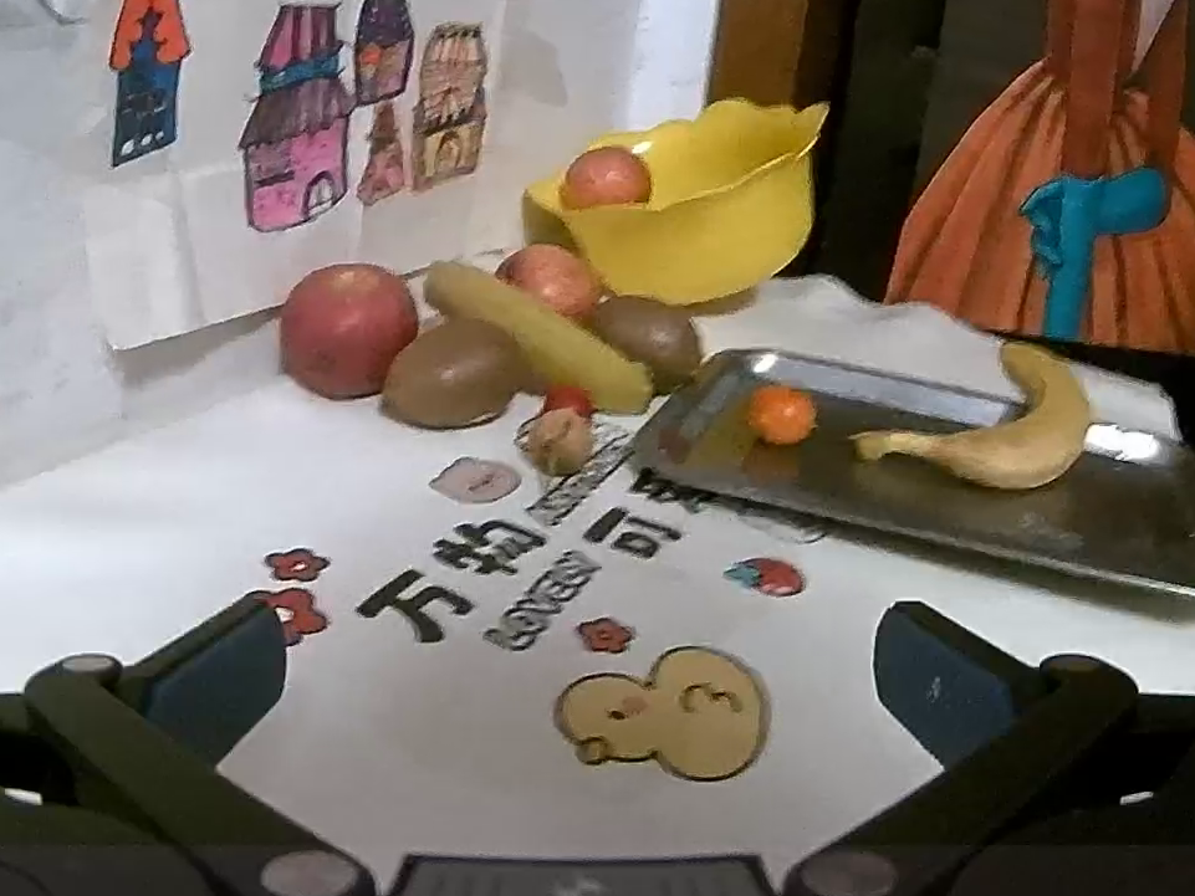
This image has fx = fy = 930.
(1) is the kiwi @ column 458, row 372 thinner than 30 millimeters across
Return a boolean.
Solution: false
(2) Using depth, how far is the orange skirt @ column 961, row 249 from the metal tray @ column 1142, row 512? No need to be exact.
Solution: roughly 688 millimeters
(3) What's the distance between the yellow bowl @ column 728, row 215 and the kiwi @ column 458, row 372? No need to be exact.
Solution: roughly 245 millimeters
